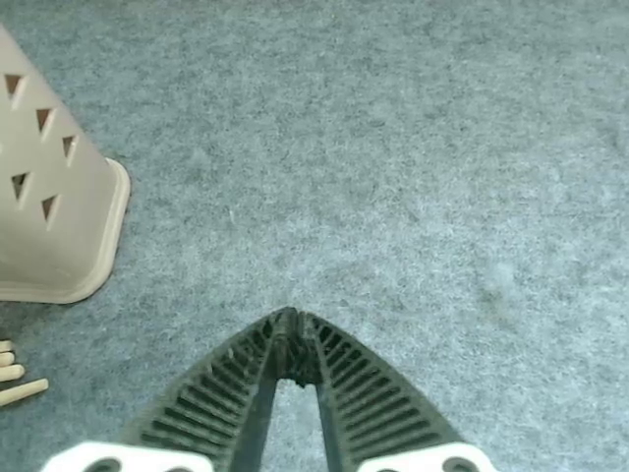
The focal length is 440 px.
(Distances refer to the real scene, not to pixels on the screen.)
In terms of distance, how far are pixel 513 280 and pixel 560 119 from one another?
0.095 meters

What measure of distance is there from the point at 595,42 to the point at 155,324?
27.5cm

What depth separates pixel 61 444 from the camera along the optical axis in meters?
0.169

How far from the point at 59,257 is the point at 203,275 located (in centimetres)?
5.5

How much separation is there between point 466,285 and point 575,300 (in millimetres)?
46

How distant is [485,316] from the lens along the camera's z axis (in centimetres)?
18.7

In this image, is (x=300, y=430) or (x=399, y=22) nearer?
(x=300, y=430)

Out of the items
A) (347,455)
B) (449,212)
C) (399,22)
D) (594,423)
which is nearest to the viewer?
(347,455)

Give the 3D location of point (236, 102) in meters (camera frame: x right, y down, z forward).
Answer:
(-0.047, -0.071, 0.235)

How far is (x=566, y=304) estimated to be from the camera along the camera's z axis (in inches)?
7.43

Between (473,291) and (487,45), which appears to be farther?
(487,45)

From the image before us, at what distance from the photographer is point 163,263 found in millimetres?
198

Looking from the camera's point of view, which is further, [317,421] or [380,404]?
[317,421]

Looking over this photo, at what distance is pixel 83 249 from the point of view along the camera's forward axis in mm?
181

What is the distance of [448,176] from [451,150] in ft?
0.050

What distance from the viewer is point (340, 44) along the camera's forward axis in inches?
9.88

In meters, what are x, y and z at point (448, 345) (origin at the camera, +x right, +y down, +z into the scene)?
(0.050, 0.045, 0.182)

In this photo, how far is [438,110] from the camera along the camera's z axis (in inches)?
9.12

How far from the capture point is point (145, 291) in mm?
193

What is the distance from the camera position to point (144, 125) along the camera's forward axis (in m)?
0.229

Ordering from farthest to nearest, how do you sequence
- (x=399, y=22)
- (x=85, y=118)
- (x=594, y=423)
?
(x=399, y=22) → (x=85, y=118) → (x=594, y=423)

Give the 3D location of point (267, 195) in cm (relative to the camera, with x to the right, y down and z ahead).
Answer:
(-2.8, -2.0, 21.1)
